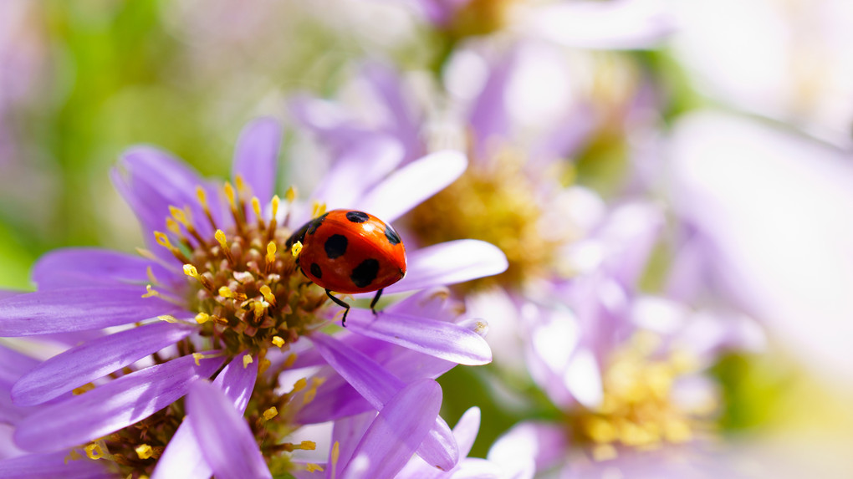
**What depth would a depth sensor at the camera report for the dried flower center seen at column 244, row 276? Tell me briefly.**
Looks like 6.4 cm.

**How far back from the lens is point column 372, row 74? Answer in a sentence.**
The depth is 8.0 cm.

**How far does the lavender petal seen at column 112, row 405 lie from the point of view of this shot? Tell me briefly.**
About 5.3 cm.

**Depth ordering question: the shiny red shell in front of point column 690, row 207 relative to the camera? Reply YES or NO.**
YES

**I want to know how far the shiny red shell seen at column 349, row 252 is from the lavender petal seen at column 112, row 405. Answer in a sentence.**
I get 1.5 cm.

